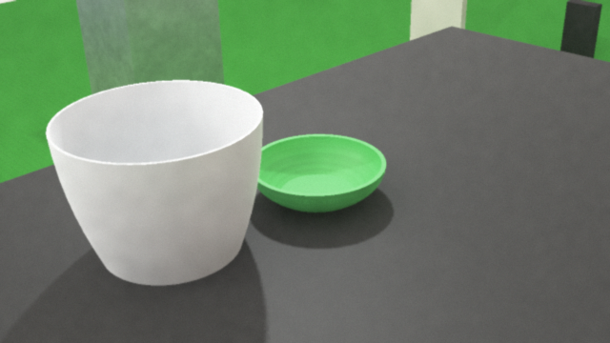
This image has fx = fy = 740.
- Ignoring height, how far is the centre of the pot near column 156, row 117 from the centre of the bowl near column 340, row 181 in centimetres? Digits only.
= 16.8
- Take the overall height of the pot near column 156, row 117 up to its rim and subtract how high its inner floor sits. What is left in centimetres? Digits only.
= 12.5
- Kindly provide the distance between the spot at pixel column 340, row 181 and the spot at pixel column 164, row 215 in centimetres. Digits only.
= 26.2
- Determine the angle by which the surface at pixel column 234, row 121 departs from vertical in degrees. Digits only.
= 6
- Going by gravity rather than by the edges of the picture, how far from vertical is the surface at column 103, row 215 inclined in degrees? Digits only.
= 9
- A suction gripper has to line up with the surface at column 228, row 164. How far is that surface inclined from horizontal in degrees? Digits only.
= 87
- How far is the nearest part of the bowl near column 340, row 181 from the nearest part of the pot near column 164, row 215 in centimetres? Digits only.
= 1.8
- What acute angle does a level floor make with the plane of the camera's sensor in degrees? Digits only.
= 63
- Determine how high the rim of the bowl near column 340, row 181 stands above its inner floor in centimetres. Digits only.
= 3.4
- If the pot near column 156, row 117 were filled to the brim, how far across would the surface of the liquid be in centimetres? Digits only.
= 18.1
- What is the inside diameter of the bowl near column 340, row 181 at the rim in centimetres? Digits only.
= 13.4
